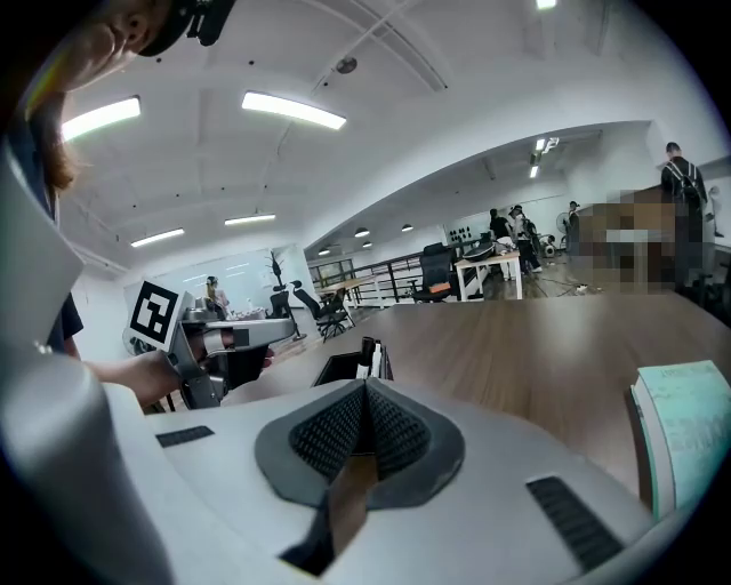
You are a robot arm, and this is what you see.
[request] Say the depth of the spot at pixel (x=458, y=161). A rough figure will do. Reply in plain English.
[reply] That's 1.9 m.
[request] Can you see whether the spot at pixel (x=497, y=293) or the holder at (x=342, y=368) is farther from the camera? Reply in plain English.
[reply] The spot at pixel (x=497, y=293) is further away.
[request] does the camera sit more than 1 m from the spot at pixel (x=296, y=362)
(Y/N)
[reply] N
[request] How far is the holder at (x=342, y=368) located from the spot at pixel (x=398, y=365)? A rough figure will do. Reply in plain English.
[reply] Around 0.2 m, point to point.
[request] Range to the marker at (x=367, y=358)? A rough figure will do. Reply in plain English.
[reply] Roughly 0.2 m from the viewpoint.
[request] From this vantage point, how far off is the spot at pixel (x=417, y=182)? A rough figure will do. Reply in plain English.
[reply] Estimated at 2.4 m.
